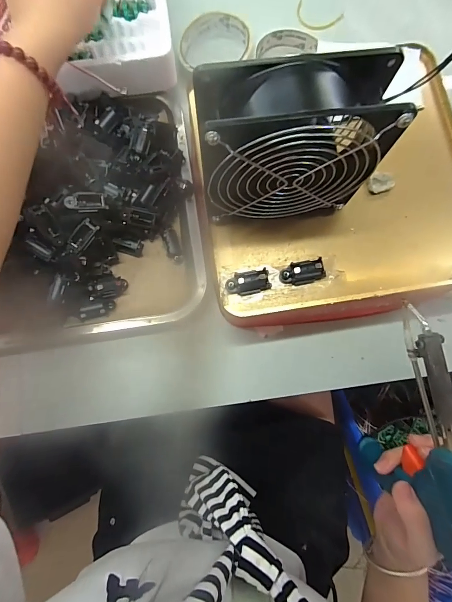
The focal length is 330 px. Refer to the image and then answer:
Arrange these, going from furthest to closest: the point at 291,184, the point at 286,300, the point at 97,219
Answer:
the point at 97,219
the point at 286,300
the point at 291,184

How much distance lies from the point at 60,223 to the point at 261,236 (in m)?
0.18

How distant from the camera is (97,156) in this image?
317 mm

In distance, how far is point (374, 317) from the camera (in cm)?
34.8

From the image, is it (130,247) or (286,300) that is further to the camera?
(130,247)

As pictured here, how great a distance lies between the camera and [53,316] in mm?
315

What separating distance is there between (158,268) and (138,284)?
27 mm

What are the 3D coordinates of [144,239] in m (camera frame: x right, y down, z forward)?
(-0.084, -0.064, 0.343)

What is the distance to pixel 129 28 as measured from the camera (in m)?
0.36

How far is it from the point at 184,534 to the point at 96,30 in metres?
0.55

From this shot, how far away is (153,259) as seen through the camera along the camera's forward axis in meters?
0.35

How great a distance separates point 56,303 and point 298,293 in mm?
222

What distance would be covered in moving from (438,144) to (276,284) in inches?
7.89

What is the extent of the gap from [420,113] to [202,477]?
0.42m

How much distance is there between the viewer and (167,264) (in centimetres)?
35.6

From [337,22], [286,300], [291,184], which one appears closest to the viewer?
[291,184]

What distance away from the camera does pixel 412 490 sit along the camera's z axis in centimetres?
26.5

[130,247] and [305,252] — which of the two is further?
[130,247]

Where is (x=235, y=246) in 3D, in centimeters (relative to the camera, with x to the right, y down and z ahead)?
(0.8, -4.6, 28.6)

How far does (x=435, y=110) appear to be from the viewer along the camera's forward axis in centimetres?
30.6

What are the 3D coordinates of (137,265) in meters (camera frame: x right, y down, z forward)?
(-0.092, -0.037, 0.347)

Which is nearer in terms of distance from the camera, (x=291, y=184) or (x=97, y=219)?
(x=291, y=184)

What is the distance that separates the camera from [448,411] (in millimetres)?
226
